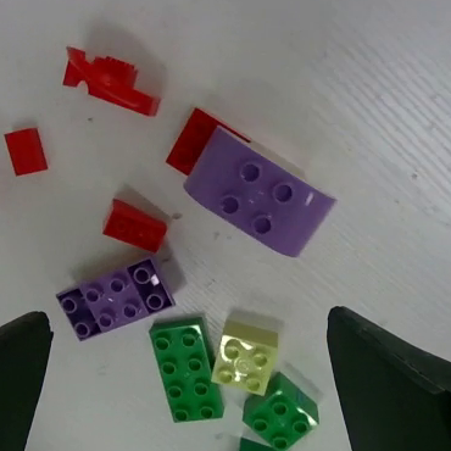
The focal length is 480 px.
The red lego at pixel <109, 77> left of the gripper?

yes

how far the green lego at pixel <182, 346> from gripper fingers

Straight-line range from the fingertips to the green lego at pixel <182, 346>: 13.6 cm.

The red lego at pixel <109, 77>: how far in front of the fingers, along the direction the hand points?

Only counting the approach direction, the red lego at pixel <109, 77> is forward of the fingertip plane by 13.2 cm.

